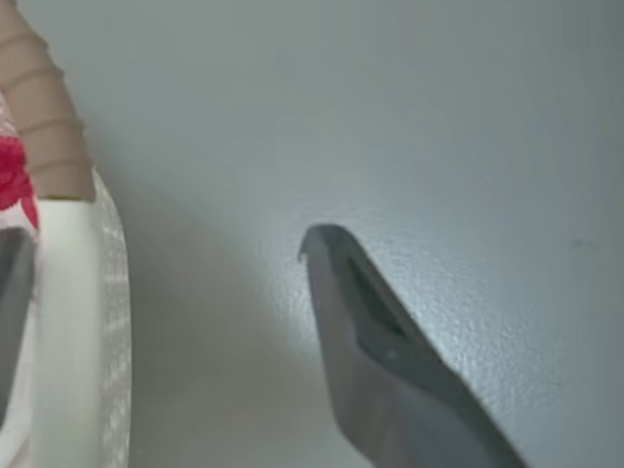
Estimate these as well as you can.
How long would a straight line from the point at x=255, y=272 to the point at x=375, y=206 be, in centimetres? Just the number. 4.9
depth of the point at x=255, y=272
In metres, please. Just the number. 0.256
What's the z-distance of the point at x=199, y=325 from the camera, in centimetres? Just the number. 25.2
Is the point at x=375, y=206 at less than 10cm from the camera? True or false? False.
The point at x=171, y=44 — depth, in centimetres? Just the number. 26.0
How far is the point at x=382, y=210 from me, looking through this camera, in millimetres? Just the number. 262
